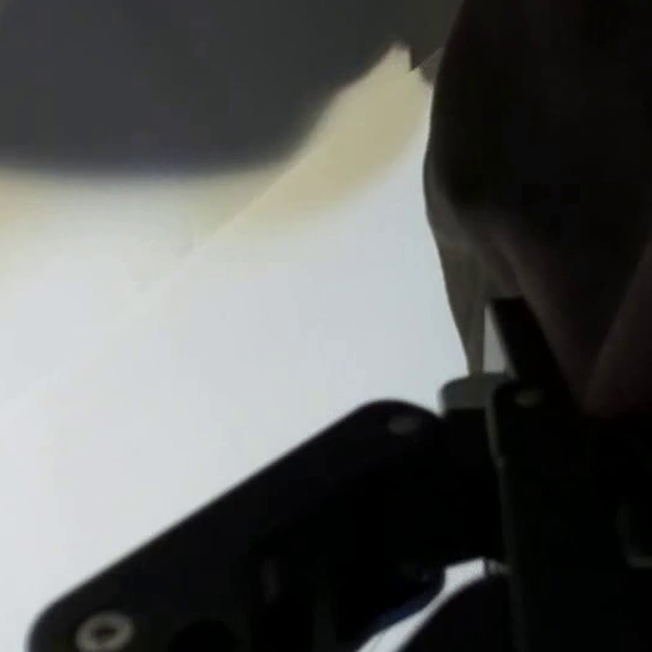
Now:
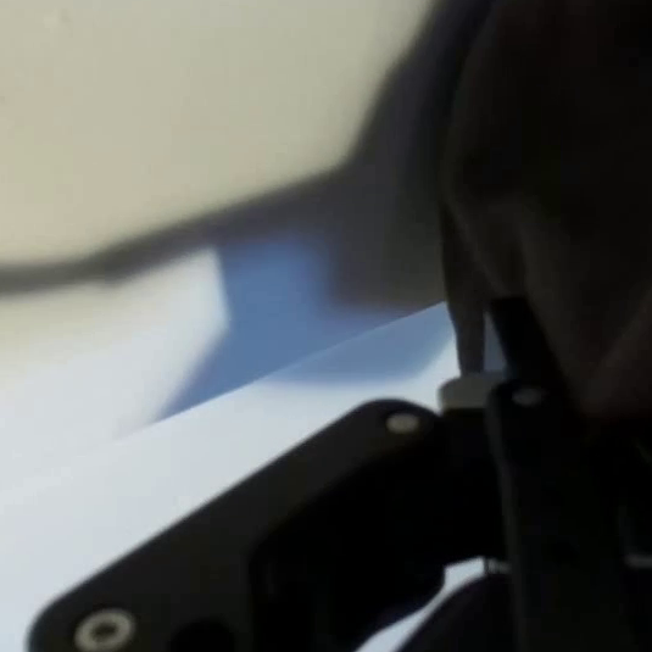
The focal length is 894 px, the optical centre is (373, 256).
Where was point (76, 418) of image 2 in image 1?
[103, 291]
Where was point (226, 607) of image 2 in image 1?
on the gripper
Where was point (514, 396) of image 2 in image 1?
on the gripper
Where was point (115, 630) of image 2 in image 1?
on the gripper
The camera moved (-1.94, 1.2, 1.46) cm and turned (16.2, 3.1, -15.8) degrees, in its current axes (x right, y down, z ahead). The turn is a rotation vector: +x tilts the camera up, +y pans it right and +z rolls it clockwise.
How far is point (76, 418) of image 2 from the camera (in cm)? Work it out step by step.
Same point in image 1: (103, 291)
Lens distortion: small
Without the rotation = (103, 291) rotated by (-16.2, -3.1, 15.8) degrees = (2, 465)
Disparity in x = 2 - 76 = -74 px
Pixels from centre = 2 - 373 = -371 px
Depth = (focal length * move right - pixels from centre * move ahead) / disparity = (894 * (-1.94) - (-371) * 1.46) / (-74) = (-1734.36 - (-541.66)) / (-74) = -1192.7 / (-74) = 16.1 cm
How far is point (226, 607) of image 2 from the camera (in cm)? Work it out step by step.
Same point in image 1: it moves with the camera, so can't triangulate
Depth: about 8.9 cm
